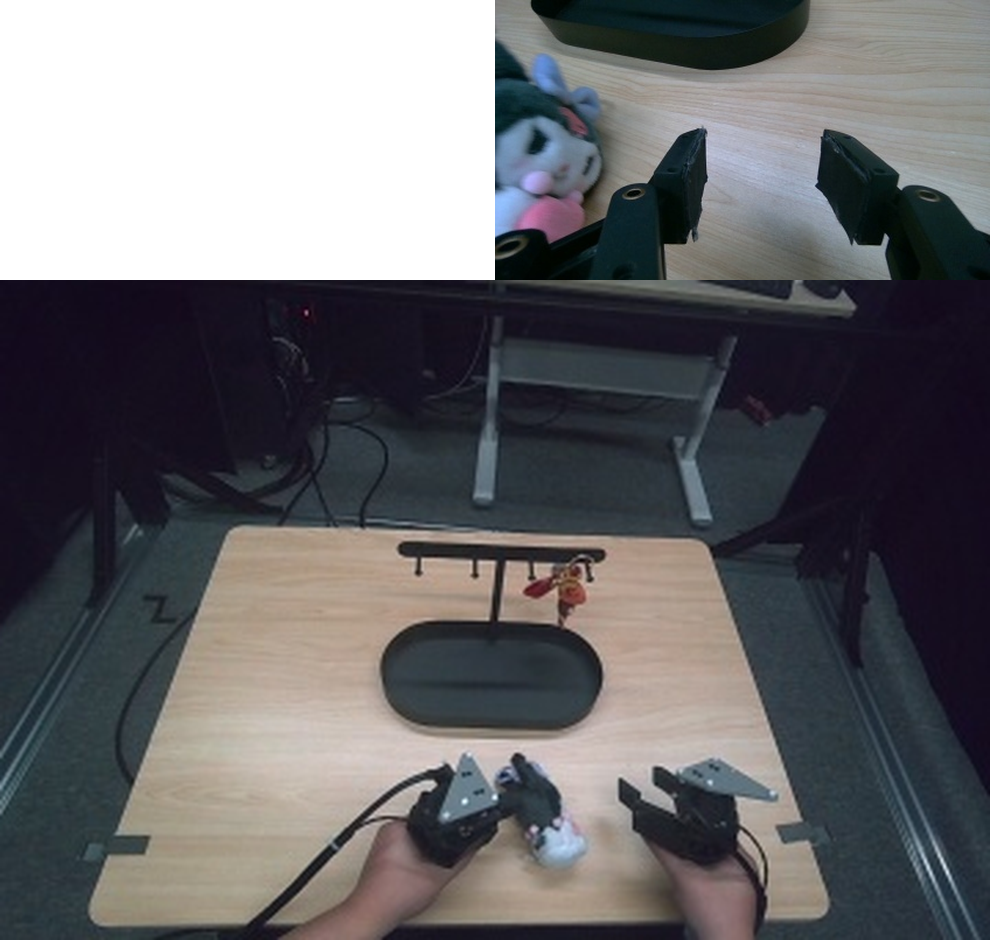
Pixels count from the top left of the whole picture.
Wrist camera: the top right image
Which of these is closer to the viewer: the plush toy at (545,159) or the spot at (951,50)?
the plush toy at (545,159)
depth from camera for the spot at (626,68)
22.2 cm
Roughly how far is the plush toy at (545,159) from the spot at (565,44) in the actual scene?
20.2 cm
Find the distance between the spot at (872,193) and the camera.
7.0 cm
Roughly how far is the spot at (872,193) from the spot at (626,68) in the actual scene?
21.9 cm
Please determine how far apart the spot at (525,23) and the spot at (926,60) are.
41.5 cm
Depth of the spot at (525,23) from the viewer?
29.9 cm
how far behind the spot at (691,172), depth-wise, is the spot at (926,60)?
10.4 cm
